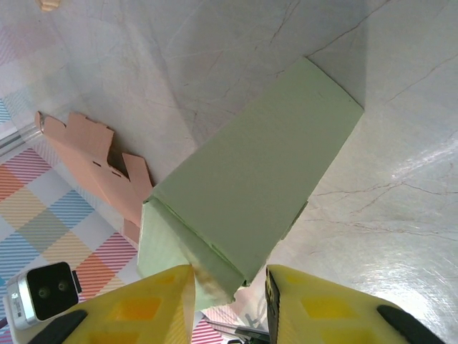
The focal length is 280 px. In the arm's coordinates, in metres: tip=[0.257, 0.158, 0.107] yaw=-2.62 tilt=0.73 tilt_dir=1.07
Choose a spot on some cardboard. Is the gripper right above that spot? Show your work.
Cardboard: at (237, 195)
Where the gripper would land: (230, 279)
Gap right in the picture ≈ -0.009 m (measured in the arm's xy plane; from this camera angle, the point appears right of the landing spot)
Gap up in the picture ≈ 0.020 m
Picture right, in the arm's axes = (cos(yaw), sin(yaw)) = (cos(-2.62), sin(-2.62)) = (-0.867, -0.498)
Picture up, in the arm's axes = (-sin(yaw), cos(yaw)) = (0.498, -0.867)
Move = gap right × picture right + gap up × picture up = -0.009 × (-0.867, -0.498) + 0.020 × (0.498, -0.867) = (0.018, -0.013) m
Target = tip + move = (0.257, 0.158) + (0.018, -0.013) = (0.275, 0.145) m
Distance to move = √(0.018² + (-0.013)²) = 0.022 m
Lined up (within 0.02 m)? 0.022 ≥ 0.02, so no
